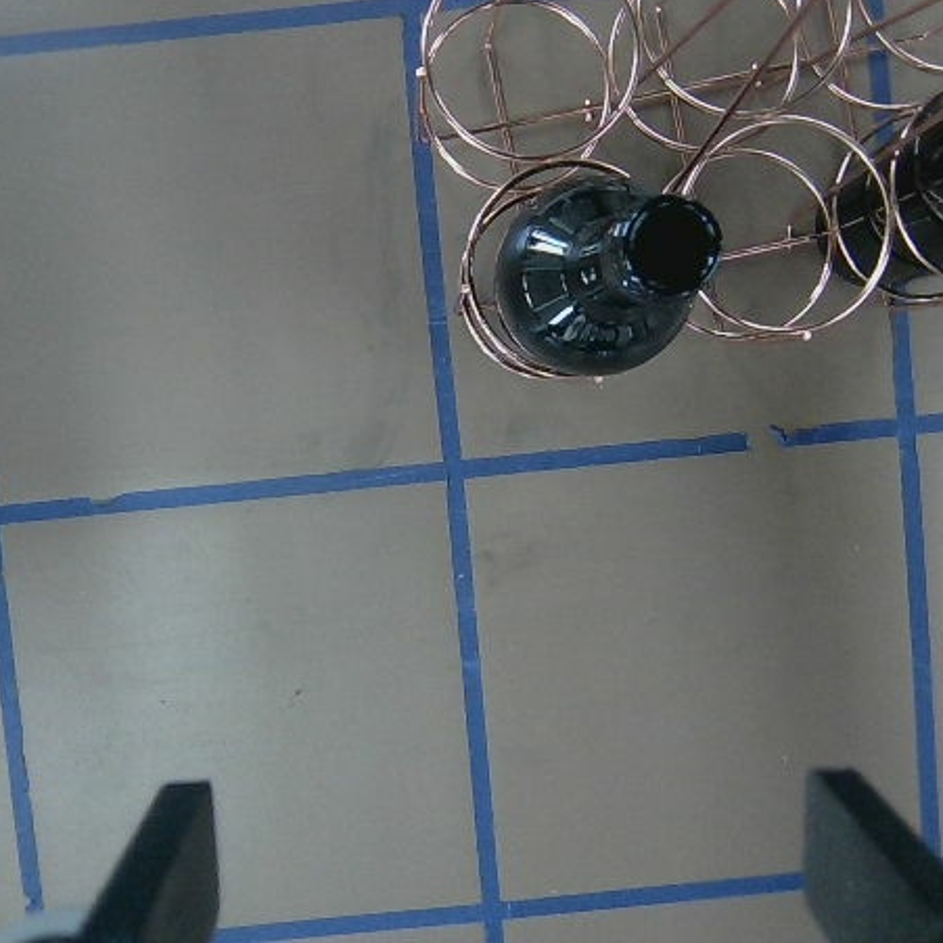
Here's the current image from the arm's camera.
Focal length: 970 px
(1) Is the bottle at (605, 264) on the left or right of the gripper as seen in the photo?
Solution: right
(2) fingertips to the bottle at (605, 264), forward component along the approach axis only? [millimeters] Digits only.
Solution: 119
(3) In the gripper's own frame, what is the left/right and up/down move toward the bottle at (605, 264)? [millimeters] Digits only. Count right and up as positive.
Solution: (36, 98)
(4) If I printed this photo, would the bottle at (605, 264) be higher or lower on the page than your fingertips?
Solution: higher
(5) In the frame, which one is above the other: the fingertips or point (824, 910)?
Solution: the fingertips
